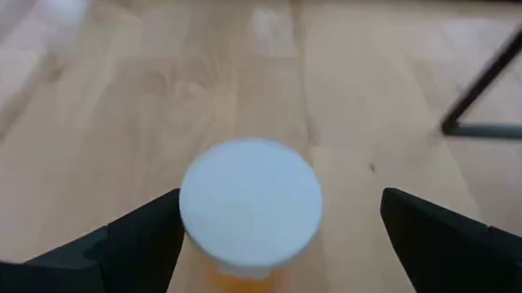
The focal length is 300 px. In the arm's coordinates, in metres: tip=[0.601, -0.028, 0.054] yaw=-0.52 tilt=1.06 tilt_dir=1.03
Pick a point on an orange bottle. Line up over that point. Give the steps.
Orange bottle: at (252, 210)
Where the gripper would land: (284, 199)
Error right in the picture: about -0.012 m
Error up in the picture: about -0.011 m
Picture right, in the arm's axes = (cos(yaw), sin(yaw)) = (cos(-0.52), sin(-0.52)) = (0.868, -0.497)
Picture up, in the arm's axes = (-sin(yaw), cos(yaw)) = (0.497, 0.868)
Move = error right * picture right + error up * picture up = -0.012 * (0.868, -0.497) + (-0.011) * (0.497, 0.868) = (-0.016, -0.004) m
Target = tip + move = (0.601, -0.028) + (-0.016, -0.004) = (0.585, -0.032) m
Distance to move = sqrt((-0.016)^2 + (-0.004)^2) = 0.016 m
Lined up before the move (within 0.02 m)? 0.016 < 0.02, so yes
